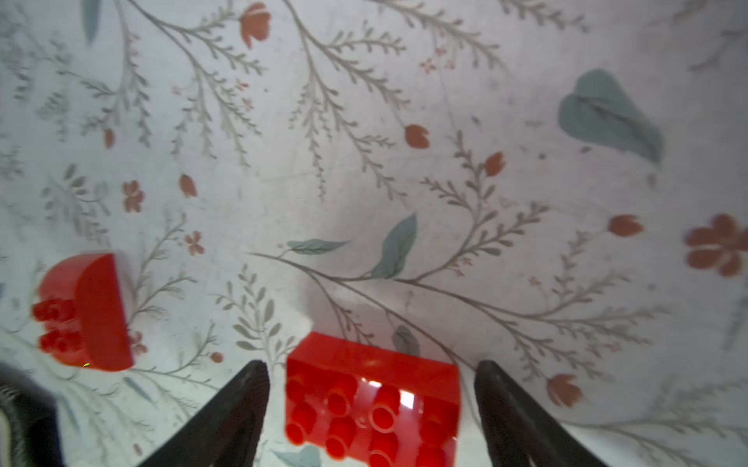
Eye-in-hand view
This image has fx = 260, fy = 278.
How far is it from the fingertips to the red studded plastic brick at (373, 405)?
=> 8 mm.
